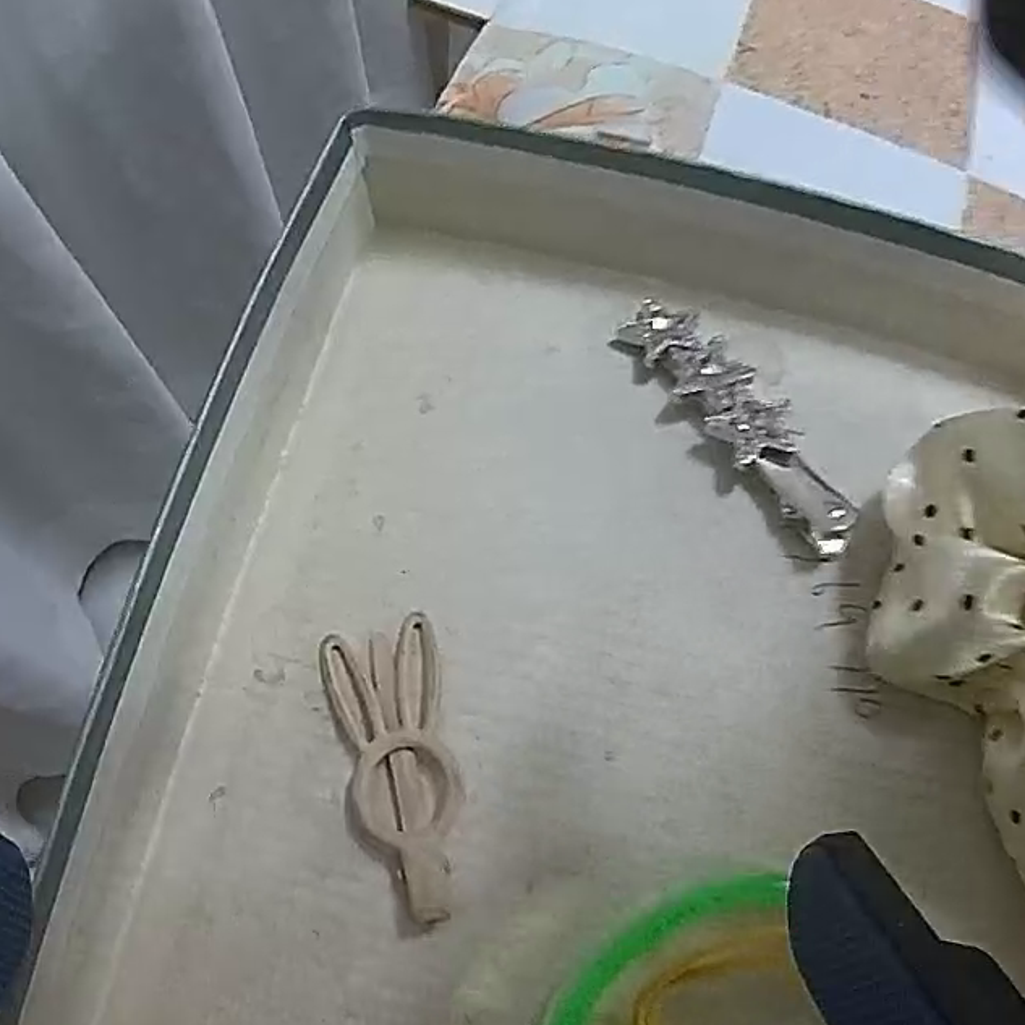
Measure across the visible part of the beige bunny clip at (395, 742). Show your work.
Actual span ≈ 5.5 cm
Edge pixels: (371, 633), (437, 925)
Span in the image = √((437 − 371)² + (925 − 633)²) = 299 px
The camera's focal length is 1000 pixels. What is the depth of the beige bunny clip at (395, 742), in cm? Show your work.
Depth = focal length × actual span ÷ span in the image = 1000 × 5.5 ÷ 299 = 18.4 cm
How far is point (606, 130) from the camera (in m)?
0.22
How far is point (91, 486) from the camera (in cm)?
67.8
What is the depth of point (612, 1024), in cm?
15.3
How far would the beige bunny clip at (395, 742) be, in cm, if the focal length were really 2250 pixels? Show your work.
Depth = focal length × actual span ÷ span in the image = 2250 × 5.5 ÷ 299 = 41.4 cm
